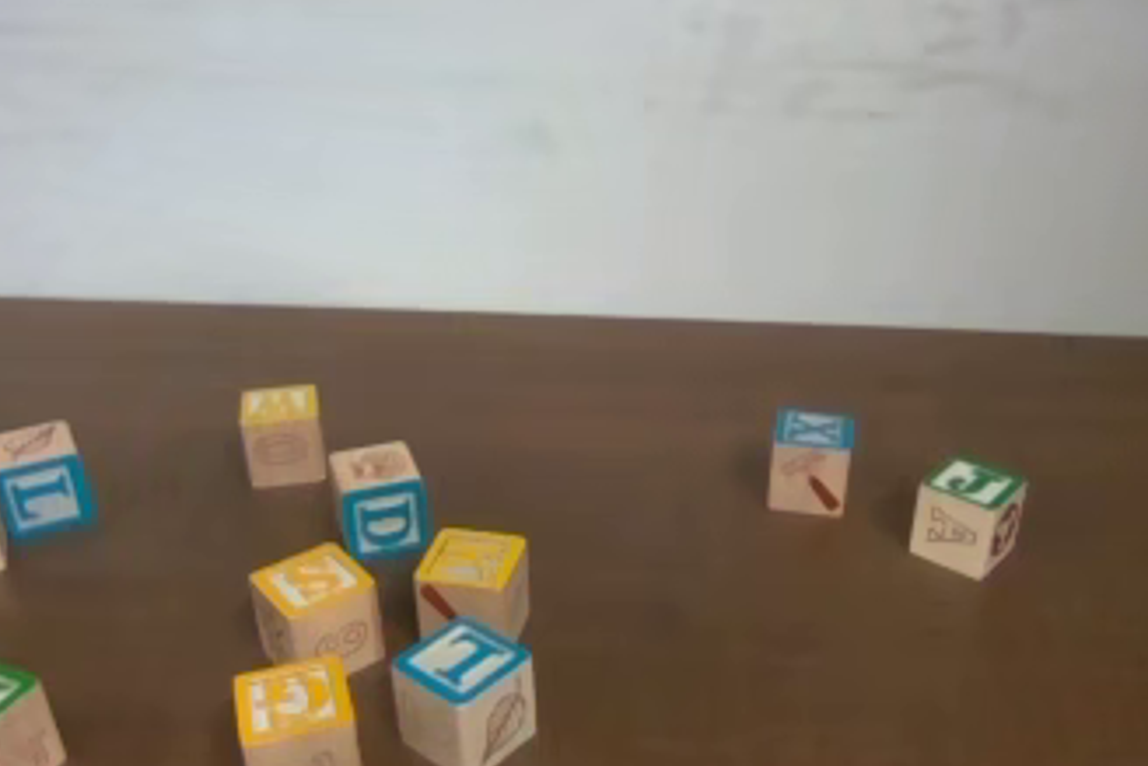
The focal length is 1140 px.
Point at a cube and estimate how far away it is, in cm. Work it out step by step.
Location: (288, 701)
Edges: (244, 750), (354, 728)
Span in pixels = sqrt((354 - 244)^2 + (750 - 728)^2) = 112 px
Physical span: about 2.9 cm
Depth = focal length * physical span / span in pixels = 1140 * 2.9 / 112 = 29.5 cm
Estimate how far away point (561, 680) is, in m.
0.368
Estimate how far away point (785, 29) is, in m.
0.549
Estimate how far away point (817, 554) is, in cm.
43.3
